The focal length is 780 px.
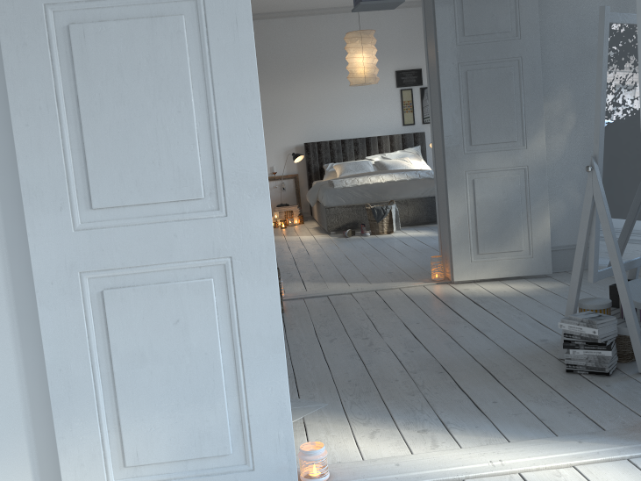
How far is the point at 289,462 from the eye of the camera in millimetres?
2251

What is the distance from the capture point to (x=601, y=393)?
3016 millimetres

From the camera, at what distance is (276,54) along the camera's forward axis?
34.8 feet

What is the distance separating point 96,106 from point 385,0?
84.8 inches

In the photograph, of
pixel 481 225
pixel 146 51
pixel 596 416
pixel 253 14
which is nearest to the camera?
pixel 146 51

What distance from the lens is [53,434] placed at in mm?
2250

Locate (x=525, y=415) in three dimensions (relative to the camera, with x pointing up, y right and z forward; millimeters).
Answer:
(-642, 753, 2861)

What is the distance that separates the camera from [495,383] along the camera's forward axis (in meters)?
3.25

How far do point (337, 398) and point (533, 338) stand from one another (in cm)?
118

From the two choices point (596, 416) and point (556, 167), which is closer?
point (596, 416)

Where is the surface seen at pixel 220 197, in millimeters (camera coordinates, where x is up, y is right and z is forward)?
(117, -276, 2143)

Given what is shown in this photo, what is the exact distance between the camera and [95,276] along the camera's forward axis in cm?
214

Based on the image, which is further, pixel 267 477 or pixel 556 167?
pixel 556 167

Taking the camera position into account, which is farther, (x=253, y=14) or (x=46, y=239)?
(x=253, y=14)

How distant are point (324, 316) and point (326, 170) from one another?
5.85 metres

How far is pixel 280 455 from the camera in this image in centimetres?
225

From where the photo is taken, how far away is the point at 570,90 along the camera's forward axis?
17.6ft

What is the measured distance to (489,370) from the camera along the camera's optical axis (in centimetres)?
341

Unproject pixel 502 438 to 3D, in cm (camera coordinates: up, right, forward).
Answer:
(-68, 62, 267)

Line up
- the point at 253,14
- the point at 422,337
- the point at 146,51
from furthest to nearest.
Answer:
the point at 253,14 > the point at 422,337 > the point at 146,51

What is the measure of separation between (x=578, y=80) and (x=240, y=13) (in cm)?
385

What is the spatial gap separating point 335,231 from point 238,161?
6.64 meters

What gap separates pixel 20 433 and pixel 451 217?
3604 millimetres
